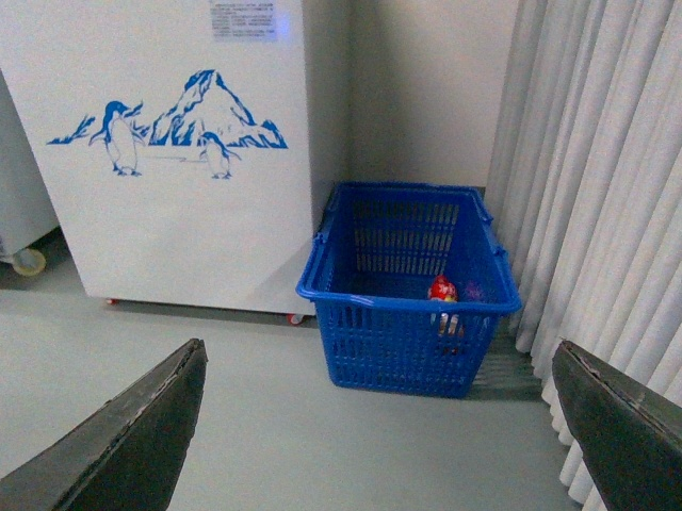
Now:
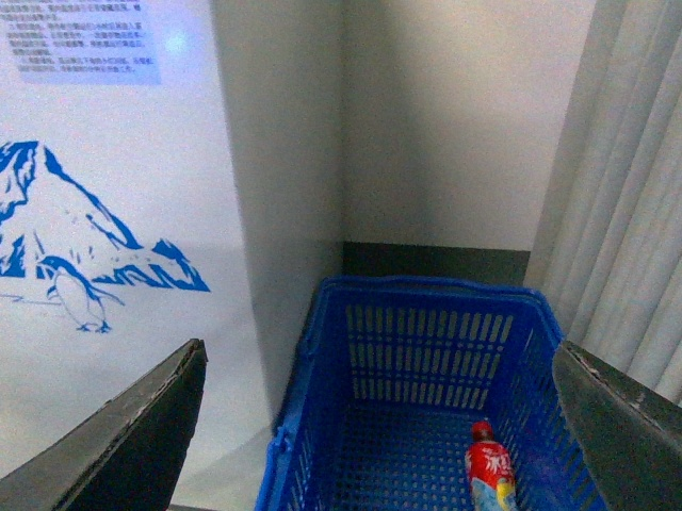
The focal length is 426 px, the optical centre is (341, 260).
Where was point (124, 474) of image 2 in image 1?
on the gripper
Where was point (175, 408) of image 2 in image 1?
on the gripper
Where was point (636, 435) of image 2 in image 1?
on the gripper
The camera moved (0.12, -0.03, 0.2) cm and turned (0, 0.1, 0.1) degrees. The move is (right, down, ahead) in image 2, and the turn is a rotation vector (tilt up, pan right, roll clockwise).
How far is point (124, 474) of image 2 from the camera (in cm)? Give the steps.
Same point in image 1: it moves with the camera, so can't triangulate
Estimated depth: about 7.0 cm
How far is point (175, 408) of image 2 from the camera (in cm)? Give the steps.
Same point in image 1: it moves with the camera, so can't triangulate
Estimated depth: about 8.4 cm
